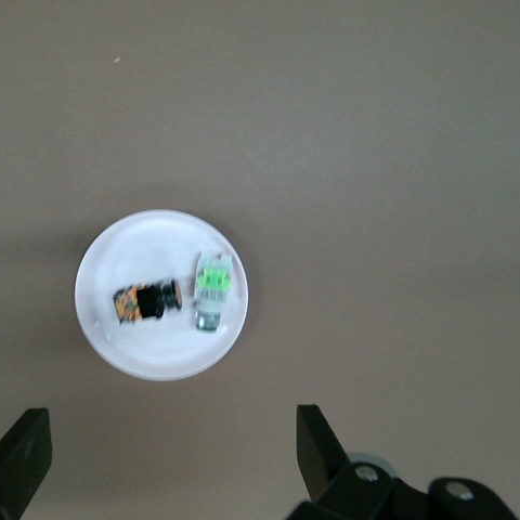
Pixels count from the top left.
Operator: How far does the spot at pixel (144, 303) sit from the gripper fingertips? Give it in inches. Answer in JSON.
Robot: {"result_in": 10.8}
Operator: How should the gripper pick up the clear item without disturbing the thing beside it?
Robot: Grip its sides gently, lift straight up
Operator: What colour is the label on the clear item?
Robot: Bright green
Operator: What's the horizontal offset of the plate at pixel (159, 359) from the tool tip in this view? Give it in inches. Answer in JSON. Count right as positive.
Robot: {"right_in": -1.3}
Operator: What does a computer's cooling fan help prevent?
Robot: Overheating
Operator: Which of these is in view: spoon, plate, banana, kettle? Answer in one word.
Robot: Plate
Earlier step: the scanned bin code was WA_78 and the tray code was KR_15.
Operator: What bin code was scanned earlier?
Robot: WA_78
